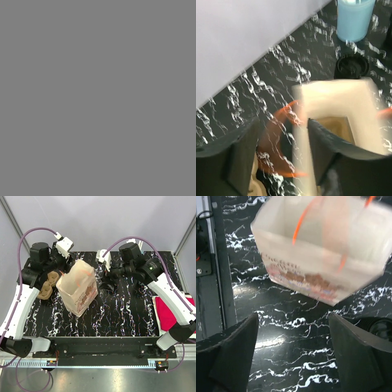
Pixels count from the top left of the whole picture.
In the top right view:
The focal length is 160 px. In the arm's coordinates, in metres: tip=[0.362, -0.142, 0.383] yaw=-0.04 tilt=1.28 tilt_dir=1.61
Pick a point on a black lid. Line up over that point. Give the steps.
Black lid: pixel (352, 66)
Spot straight below the gripper: (317, 154)
Error right in the image ≈ 0.126 m
Error up in the image ≈ 0.238 m
Image right, in the arm's axes = (cos(yaw), sin(yaw)) = (cos(-0.04), sin(-0.04)) = (0.999, -0.040)
Image up, in the arm's axes = (-sin(yaw), cos(yaw)) = (0.040, 0.999)
Move = error right × image right + error up × image up = 0.126 × (0.999, -0.040) + 0.238 × (0.040, 0.999) = (0.135, 0.233) m
Target = tip + move = (0.362, -0.142) + (0.135, 0.233) = (0.497, 0.091) m
Distance to move = √(0.135² + 0.233²) = 0.269 m
Already lined up (within 0.02 m)? 0.269 ≥ 0.02, so no
